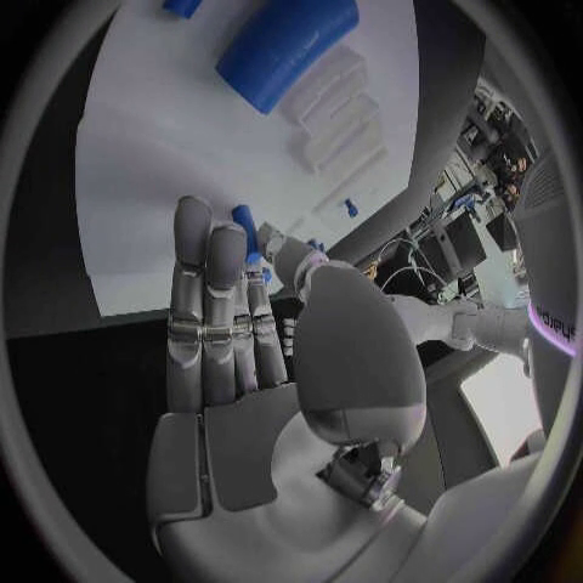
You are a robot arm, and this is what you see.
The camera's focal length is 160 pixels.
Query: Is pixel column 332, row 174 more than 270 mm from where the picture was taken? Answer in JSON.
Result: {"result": false}
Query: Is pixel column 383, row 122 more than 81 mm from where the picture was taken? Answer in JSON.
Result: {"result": true}
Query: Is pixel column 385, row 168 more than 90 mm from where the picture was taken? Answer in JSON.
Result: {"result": true}
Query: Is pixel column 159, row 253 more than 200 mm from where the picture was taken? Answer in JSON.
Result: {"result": false}
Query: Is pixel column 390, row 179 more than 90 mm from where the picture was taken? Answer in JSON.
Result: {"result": true}
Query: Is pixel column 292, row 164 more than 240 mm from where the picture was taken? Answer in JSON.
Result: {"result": false}
